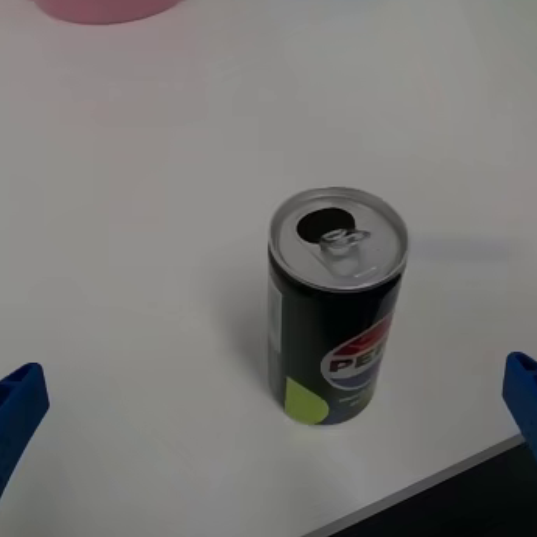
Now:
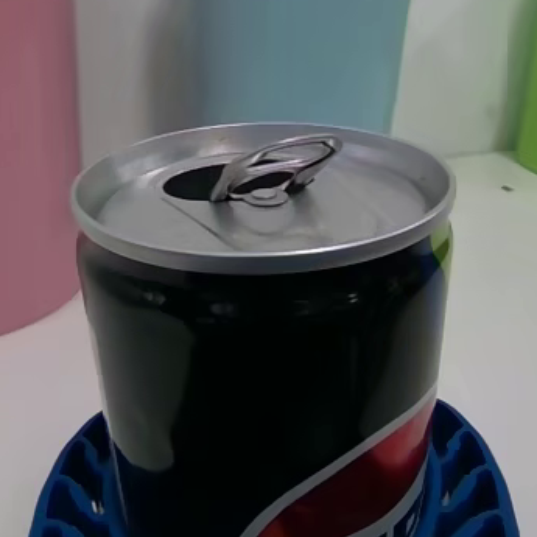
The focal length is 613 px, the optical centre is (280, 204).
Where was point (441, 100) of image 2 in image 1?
out of view
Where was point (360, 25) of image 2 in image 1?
out of view
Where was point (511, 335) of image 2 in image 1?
[469, 24]
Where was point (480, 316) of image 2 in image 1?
[452, 14]
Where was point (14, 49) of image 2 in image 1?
out of view
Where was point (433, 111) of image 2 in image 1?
out of view
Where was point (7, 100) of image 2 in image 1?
out of view
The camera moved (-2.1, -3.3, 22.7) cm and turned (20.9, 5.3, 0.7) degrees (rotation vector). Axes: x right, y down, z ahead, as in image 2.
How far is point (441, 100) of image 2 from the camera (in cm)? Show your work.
Match in image 1: out of view, so can't triangulate
Depth by eye ≈ 64.2 cm
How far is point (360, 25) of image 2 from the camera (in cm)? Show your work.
Match in image 1: out of view, so can't triangulate
Depth by eye ≈ 37.2 cm
